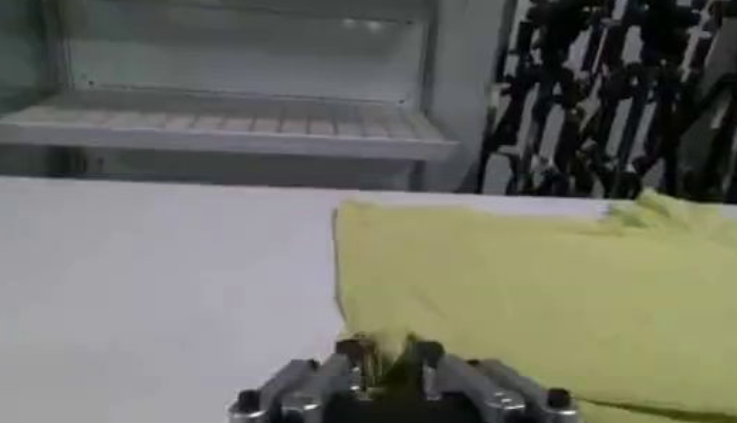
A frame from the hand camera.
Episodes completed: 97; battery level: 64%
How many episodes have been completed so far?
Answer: 97 episodes
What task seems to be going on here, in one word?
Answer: Folding
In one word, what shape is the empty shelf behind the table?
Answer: Rectangular
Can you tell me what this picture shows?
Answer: A gripper is holding the edge of a yellow-green cloth spread on a white table, with an empty shelf and a cluster of dark equipment in the background.
Which has more distance from the camera: the shirt at 571,308 or the surface at 651,176?
Answer: surface at 651,176
